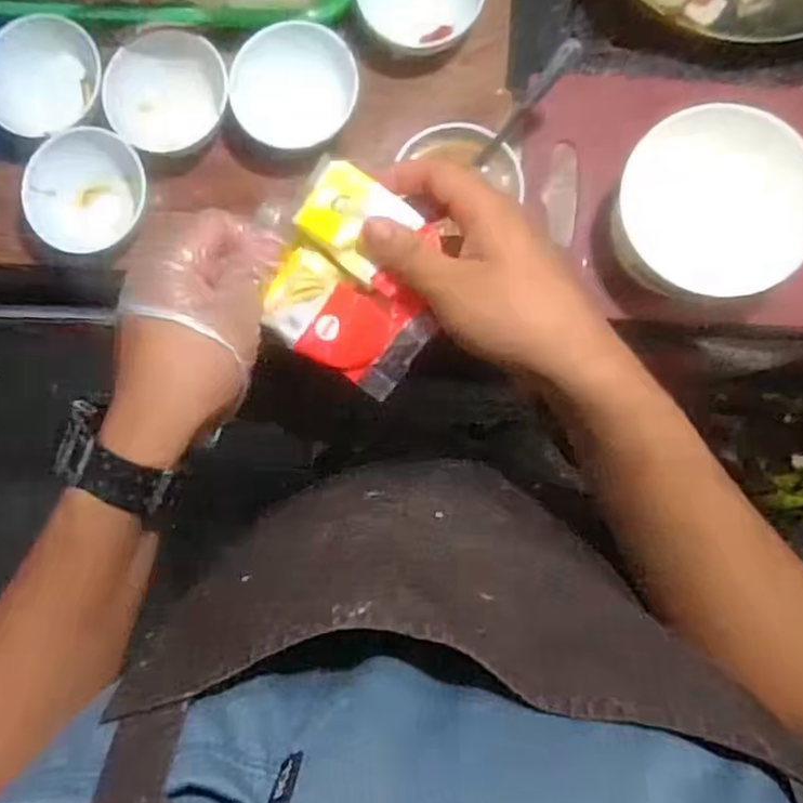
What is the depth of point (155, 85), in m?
0.548
